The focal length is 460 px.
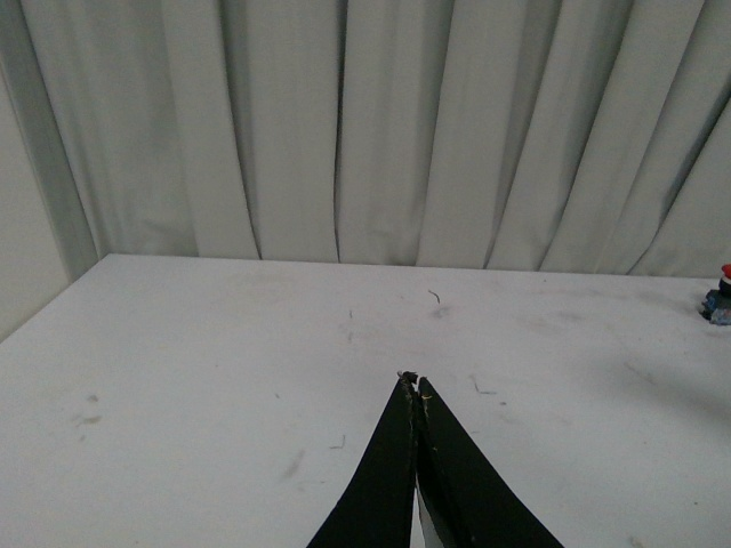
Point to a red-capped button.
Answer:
[720, 296]

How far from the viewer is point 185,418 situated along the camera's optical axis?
43.5cm

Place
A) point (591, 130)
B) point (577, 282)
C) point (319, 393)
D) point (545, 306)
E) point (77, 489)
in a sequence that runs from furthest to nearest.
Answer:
point (577, 282) → point (545, 306) → point (591, 130) → point (319, 393) → point (77, 489)

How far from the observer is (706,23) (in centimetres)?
49.3

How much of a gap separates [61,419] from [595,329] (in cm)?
61.4

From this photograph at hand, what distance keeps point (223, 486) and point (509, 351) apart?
34.7 centimetres

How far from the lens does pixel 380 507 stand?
0.208 ft

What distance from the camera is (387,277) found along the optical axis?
68.4 cm

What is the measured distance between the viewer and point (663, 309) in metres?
0.63

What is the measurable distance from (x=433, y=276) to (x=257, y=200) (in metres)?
0.28

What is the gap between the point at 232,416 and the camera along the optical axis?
0.44 metres

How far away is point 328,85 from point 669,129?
0.43 m

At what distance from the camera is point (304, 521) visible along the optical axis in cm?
34.9

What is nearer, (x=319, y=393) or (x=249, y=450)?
(x=249, y=450)

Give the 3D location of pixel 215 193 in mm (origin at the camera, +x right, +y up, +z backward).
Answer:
(-211, 121, -634)

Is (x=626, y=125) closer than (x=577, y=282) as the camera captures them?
Yes

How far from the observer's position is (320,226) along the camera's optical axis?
2.201 feet

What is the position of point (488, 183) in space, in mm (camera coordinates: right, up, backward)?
(166, 131, -618)
